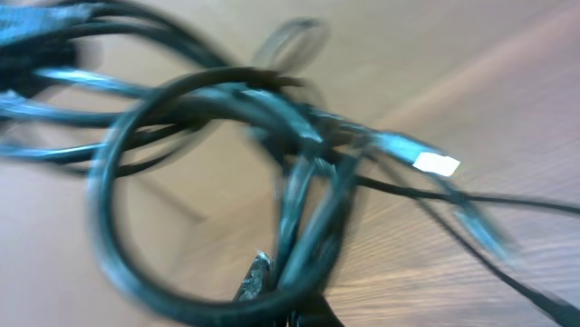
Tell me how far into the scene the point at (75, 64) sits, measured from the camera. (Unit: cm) 10.5 centimeters.
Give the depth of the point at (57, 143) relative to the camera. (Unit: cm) 92.2 centimeters.
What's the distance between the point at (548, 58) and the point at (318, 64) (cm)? 36.8 centimeters.
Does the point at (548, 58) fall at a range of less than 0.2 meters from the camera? No.
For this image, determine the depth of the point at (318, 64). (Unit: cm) 61.1 centimeters.
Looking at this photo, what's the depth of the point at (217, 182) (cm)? 95.4 centimeters.
